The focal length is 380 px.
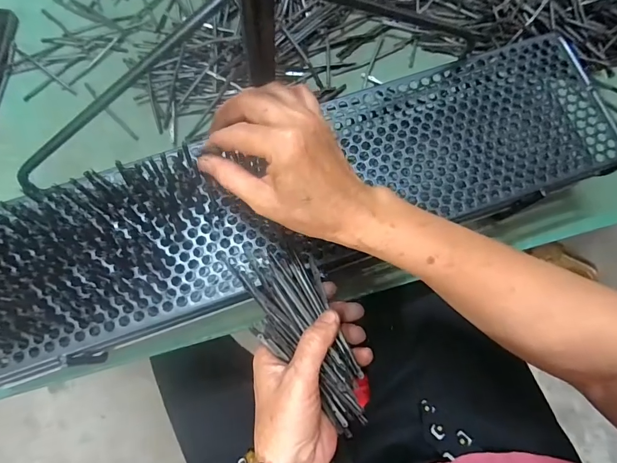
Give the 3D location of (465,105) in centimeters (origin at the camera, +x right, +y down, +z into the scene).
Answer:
(14.5, -11.7, 36.3)

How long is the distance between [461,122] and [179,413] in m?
0.465

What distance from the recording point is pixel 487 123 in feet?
1.177

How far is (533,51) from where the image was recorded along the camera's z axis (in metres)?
0.381

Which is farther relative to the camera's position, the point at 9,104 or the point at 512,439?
the point at 9,104

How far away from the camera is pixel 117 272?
0.993 feet

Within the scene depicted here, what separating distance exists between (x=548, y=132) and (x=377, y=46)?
0.221m

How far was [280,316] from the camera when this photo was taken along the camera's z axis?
0.942ft

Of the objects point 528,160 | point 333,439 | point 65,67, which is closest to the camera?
point 333,439

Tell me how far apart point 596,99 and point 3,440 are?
4.160 feet

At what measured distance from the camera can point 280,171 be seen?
244 mm

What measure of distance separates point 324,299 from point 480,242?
120 mm

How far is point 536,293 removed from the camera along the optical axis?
0.263 m

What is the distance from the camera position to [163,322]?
301 mm

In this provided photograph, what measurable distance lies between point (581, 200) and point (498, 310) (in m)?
0.253

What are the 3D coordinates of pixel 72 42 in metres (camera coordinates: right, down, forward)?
(-0.287, -0.230, 0.448)

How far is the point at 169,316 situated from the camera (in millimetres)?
301

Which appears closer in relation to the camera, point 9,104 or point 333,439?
point 333,439

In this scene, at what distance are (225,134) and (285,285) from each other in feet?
0.398

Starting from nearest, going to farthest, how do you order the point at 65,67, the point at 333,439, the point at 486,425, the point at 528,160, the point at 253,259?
1. the point at 333,439
2. the point at 253,259
3. the point at 528,160
4. the point at 486,425
5. the point at 65,67

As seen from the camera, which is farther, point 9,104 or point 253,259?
point 9,104

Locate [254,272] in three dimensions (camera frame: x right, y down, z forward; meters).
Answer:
(-0.045, 0.034, 0.311)

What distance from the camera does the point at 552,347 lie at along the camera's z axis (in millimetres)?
266
